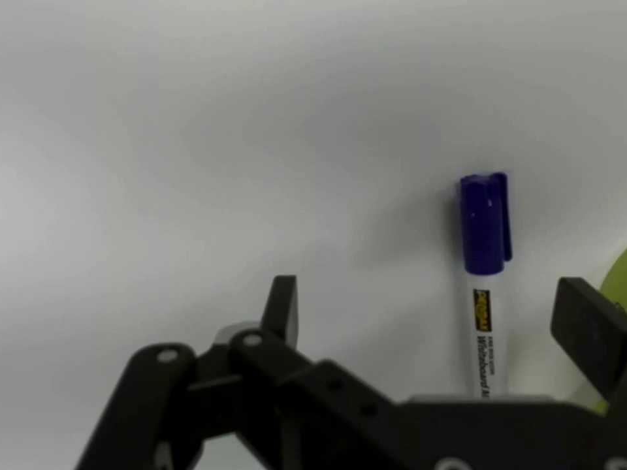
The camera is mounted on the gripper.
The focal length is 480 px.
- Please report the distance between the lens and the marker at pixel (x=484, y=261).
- Looks like 18.2 cm.
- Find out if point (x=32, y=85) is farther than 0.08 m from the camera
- yes
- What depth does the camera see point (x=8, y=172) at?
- Looks like 18.6 cm.
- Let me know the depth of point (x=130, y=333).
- It's about 21.0 cm away.
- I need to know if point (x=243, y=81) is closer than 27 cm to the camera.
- yes
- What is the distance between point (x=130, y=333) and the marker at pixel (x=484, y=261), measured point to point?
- Roughly 15.0 cm in a straight line.
